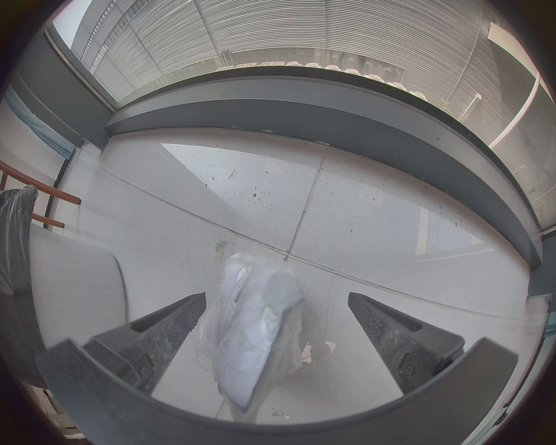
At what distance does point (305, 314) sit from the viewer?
0.127 m

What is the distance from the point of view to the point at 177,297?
0.153 meters
